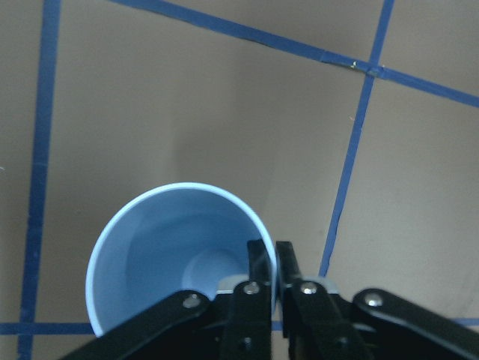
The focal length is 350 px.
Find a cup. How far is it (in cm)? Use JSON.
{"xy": [180, 236], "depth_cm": 19.4}
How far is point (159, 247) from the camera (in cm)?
18.6
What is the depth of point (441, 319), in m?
0.096
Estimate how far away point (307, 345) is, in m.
0.092
